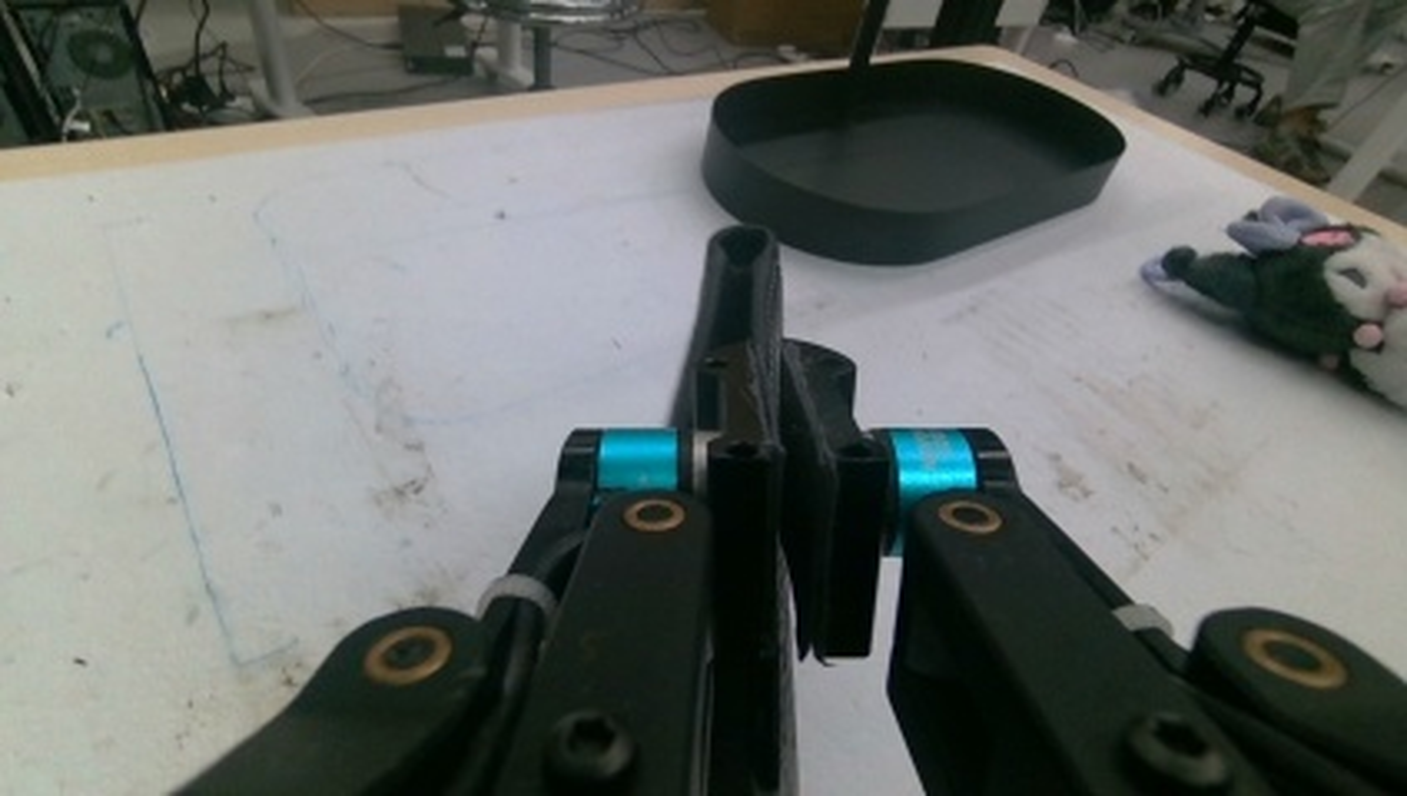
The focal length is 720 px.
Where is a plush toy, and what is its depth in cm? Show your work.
Location: (1312, 283)
Edges: (1273, 340), (1330, 223)
Size in the image = √((1330 − 1273)² + (340 − 223)²) = 130 px
True size ≈ 5.9 cm
Depth = focal length × true size / size in the image = 720 × 5.9 / 130 = 32.7 cm
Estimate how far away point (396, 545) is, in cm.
20.1
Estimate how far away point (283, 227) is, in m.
0.300
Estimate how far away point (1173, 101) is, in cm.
279.1
